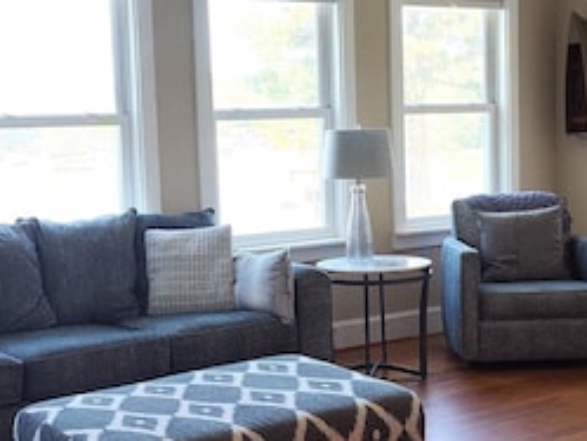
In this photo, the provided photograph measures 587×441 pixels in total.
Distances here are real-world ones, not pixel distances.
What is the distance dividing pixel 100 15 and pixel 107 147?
662mm

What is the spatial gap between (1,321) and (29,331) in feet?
0.41

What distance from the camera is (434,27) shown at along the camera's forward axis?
626cm

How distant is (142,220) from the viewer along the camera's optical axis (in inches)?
190

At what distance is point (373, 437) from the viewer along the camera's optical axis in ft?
10.6

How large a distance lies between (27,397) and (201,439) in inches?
47.8

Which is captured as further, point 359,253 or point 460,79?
point 460,79

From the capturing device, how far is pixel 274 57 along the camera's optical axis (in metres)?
5.67

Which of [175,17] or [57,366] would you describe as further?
[175,17]

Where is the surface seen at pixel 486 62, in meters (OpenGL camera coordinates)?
(1.22, 1.00, -6.53)

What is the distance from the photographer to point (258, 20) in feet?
18.4

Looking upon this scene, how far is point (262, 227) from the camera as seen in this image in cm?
568

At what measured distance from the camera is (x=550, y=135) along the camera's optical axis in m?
6.77

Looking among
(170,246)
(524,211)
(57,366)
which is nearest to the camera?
(57,366)

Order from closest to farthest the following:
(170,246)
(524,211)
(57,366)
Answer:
(57,366) → (170,246) → (524,211)

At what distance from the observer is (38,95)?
4.94 meters

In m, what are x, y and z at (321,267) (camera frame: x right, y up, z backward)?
(0.14, -0.23, -4.96)

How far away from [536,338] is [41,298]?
2.51 meters

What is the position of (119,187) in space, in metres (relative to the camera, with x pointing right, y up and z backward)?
(-0.90, 0.17, -5.20)

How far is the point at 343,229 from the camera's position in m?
5.92

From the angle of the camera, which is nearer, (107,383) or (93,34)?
(107,383)

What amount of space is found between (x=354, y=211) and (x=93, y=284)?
4.67ft

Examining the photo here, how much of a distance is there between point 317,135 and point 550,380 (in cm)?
187
